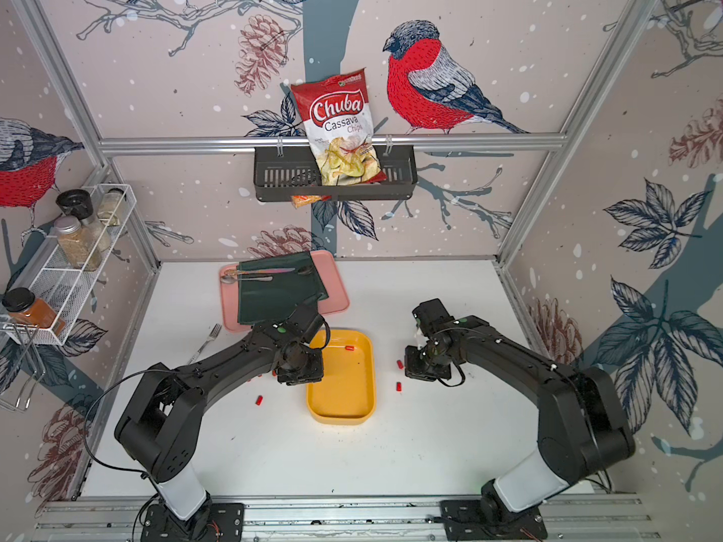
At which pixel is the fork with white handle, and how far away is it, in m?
(214, 333), 1.052 m
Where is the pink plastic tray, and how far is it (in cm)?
(337, 300), 111.1 cm
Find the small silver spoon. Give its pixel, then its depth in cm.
(226, 278), 116.3 cm
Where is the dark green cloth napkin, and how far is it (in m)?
(256, 299), 1.122 m
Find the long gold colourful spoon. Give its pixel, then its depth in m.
(230, 270), 1.204 m
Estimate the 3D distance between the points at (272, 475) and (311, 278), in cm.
57.6
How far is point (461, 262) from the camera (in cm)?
123.0
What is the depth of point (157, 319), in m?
1.084
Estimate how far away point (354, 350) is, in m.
1.001
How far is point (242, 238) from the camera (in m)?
1.223
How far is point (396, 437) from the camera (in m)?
0.863
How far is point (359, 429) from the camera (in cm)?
87.4
